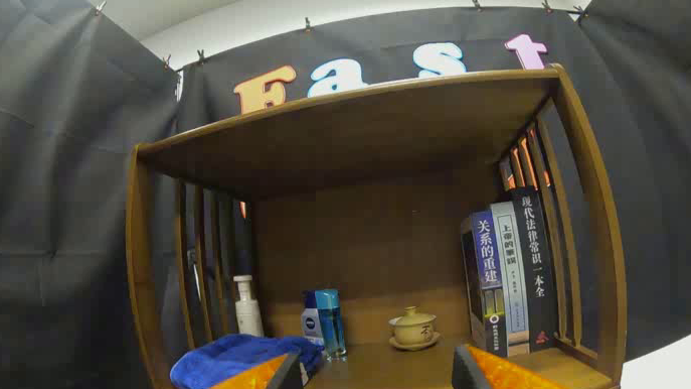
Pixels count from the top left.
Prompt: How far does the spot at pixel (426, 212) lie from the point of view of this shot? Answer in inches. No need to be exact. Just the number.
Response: 25

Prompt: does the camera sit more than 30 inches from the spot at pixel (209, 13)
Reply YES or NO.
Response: YES.

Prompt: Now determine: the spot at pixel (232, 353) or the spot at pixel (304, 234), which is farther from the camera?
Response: spot at pixel (304, 234)

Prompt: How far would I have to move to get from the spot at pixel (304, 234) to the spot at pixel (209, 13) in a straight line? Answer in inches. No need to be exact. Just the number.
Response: 86

